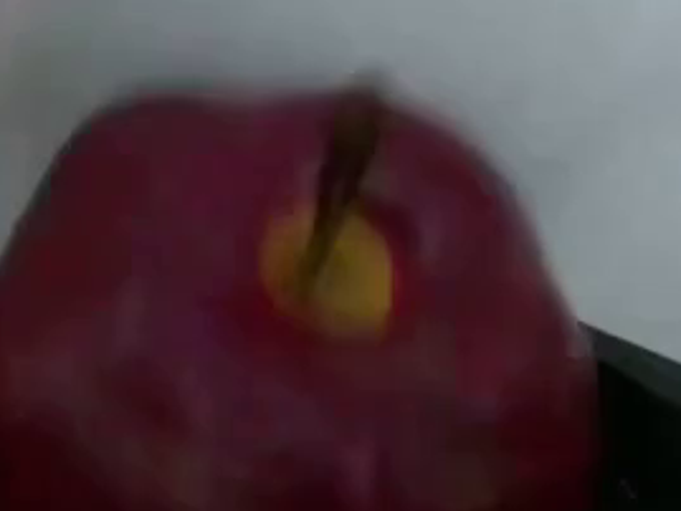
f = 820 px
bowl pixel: no bowl visible
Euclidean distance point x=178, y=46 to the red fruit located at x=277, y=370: 6 centimetres
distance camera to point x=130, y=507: 7 centimetres
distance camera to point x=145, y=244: 8 centimetres
